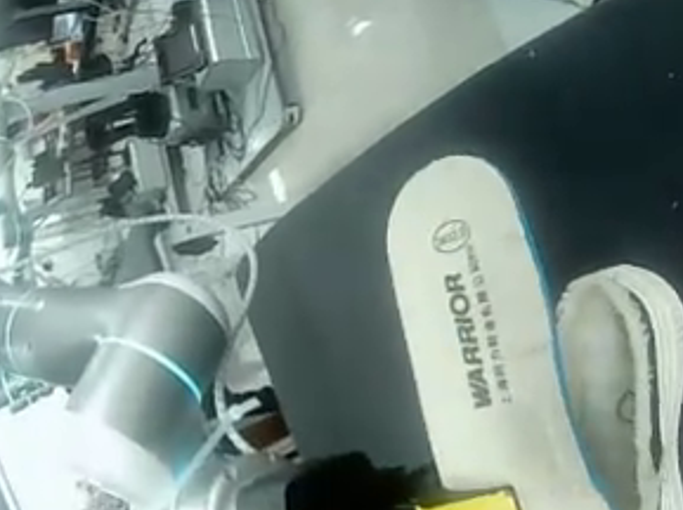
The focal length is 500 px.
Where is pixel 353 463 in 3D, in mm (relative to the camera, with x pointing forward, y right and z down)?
(241, 4, 106)

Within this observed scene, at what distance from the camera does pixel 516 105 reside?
322 mm

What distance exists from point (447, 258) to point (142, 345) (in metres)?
0.257

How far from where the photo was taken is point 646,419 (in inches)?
8.35

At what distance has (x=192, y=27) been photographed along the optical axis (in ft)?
6.024

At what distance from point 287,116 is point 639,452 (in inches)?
69.32

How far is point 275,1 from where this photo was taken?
189.5 cm

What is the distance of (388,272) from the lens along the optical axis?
0.477 m

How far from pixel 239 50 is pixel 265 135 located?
369mm

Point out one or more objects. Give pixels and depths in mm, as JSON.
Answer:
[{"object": "insole", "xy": [485, 343], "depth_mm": 173}]

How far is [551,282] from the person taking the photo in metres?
0.325

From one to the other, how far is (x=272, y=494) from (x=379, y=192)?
29.0cm

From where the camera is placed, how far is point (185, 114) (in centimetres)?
214.7

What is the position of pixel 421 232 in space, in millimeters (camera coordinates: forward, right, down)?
(194, 31, -9)

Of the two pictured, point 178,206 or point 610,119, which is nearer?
point 610,119

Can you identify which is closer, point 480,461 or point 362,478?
point 480,461

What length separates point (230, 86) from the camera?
2.002 meters

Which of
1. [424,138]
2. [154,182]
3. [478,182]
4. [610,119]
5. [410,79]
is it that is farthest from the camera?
[154,182]
